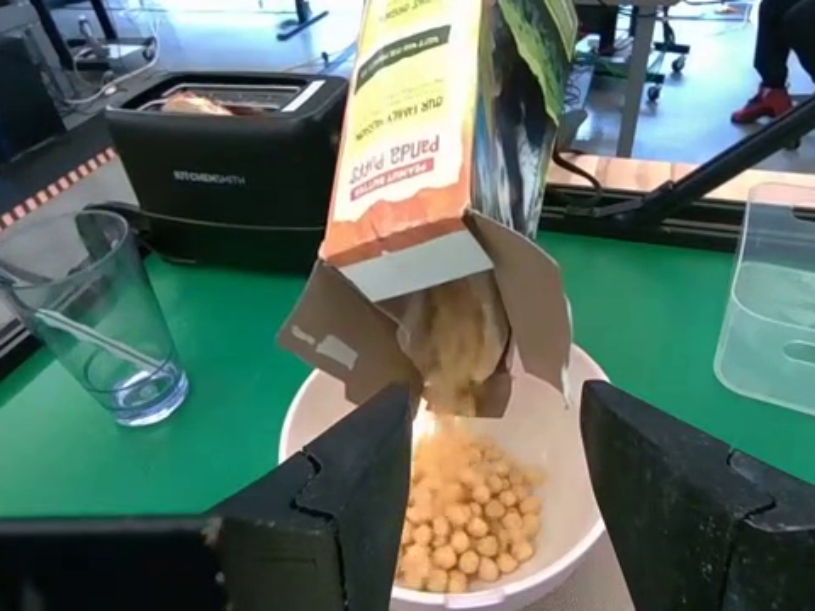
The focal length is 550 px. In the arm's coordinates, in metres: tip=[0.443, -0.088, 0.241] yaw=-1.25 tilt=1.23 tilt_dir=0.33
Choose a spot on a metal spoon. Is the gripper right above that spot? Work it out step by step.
Metal spoon: pixel (0, 274)
Spot straight below the gripper: below the image
Gap right in the image ≈ -0.272 m
Gap up in the image ≈ 0.185 m
Image right, in the arm's axes = (cos(yaw), sin(yaw)) = (cos(-1.25), sin(-1.25)) = (0.315, -0.949)
Image up, in the arm's axes = (-sin(yaw), cos(yaw)) = (0.949, 0.315)
Move = gap right · image right + gap up · image up = -0.272 · (0.315, -0.949) + 0.185 · (0.949, 0.315) = (0.090, 0.316) m
Goal = tip + move = (0.443, -0.088) + (0.090, 0.316) = (0.533, 0.228) m
Distance to move = √(0.090² + 0.316²) = 0.329 m
Lined up (within 0.02 m)? 0.329 ≥ 0.02, so no
